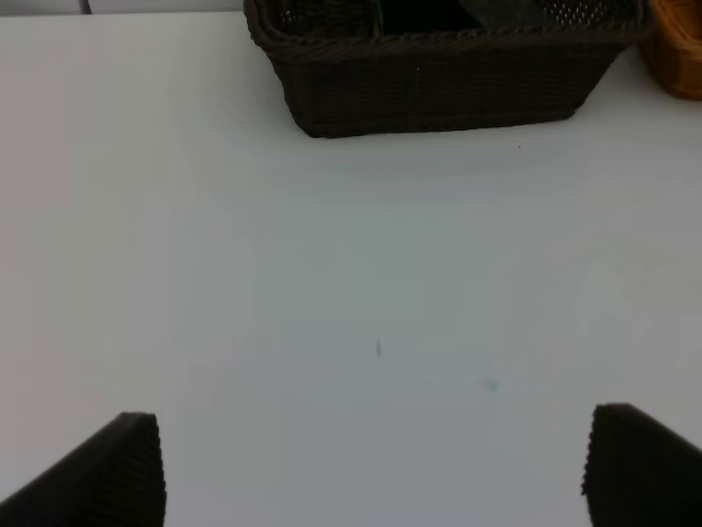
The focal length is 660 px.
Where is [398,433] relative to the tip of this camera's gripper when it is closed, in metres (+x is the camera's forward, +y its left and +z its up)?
(0.275, -0.021, -0.069)

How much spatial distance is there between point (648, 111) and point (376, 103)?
0.251 m

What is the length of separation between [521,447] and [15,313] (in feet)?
1.074

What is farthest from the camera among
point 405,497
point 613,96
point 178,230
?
point 613,96

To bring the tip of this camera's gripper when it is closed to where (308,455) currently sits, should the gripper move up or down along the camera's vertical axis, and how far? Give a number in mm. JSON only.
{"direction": "down", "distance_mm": 79}

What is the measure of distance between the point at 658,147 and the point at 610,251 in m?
0.129

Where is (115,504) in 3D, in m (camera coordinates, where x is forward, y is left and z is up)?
(0.102, 0.037, -0.036)

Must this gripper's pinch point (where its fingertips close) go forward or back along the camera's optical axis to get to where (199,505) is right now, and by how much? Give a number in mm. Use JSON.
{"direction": "forward", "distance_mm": 244}

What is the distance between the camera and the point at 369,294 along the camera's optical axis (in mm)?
455

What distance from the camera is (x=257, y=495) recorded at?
0.373m

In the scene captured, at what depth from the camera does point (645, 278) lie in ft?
1.568

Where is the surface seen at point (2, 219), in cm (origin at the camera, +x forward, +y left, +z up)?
(47.3, 24.9, 3.4)

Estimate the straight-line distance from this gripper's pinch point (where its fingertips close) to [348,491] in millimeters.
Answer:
271

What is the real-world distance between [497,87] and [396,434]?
0.893 ft

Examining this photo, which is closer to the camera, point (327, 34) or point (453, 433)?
point (453, 433)

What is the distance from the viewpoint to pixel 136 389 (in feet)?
1.329

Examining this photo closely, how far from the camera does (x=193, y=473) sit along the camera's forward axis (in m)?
0.377

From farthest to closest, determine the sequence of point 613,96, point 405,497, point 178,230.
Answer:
point 613,96
point 178,230
point 405,497

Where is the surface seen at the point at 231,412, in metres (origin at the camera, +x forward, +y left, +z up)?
(0.400, 0.075, -0.086)

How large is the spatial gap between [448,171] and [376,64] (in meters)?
0.109

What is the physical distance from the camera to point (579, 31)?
0.463m

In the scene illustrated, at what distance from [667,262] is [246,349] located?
308 mm

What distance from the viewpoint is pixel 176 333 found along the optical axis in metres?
0.429

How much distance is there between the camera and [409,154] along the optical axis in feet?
1.760

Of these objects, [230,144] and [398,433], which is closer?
[398,433]

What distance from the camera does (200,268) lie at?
45.9 centimetres
